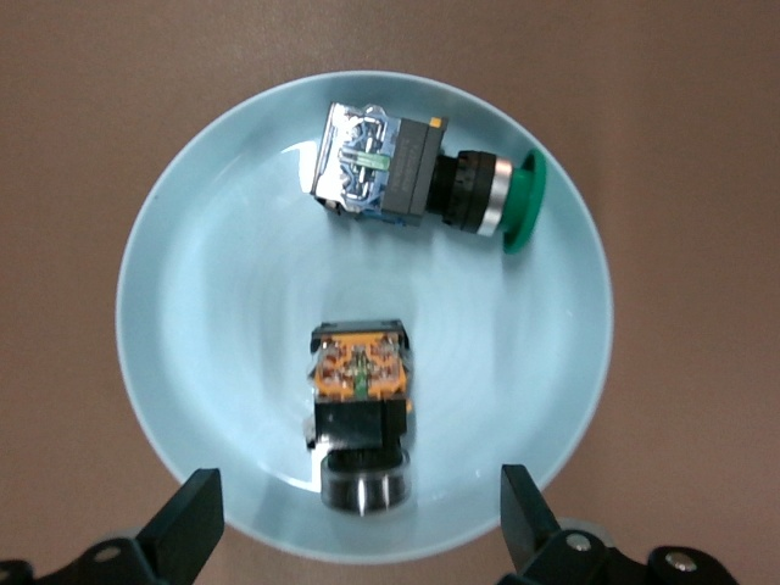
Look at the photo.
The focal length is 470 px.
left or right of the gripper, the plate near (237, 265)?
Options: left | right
left
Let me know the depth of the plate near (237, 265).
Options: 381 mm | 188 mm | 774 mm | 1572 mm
188 mm
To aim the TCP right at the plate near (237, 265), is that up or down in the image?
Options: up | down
up
